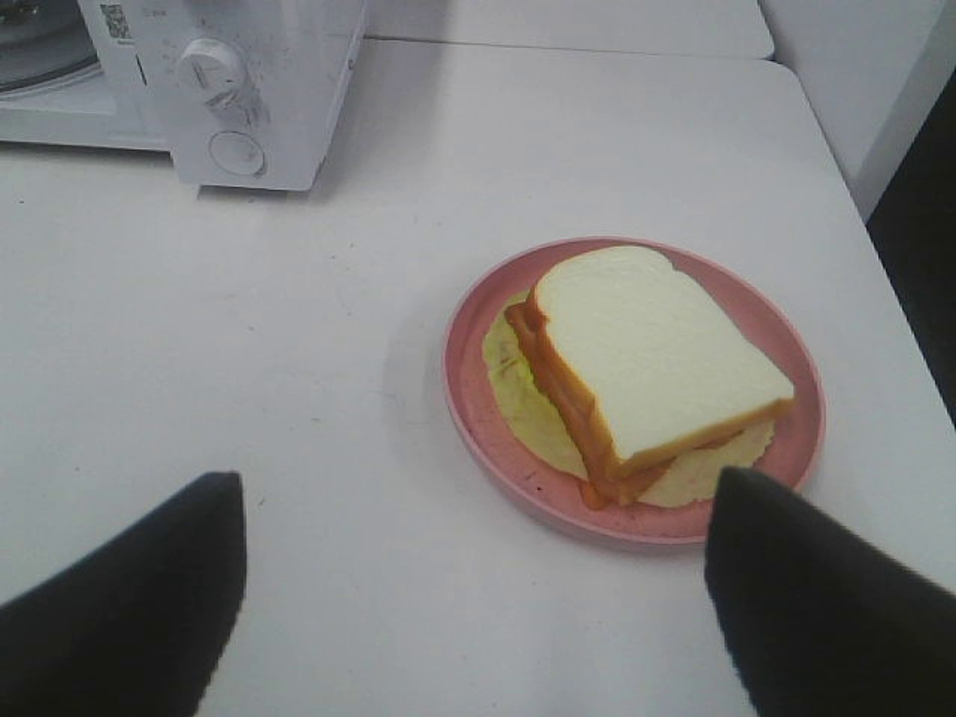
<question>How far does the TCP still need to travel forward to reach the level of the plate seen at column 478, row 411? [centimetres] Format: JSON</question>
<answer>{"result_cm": 26.4}</answer>
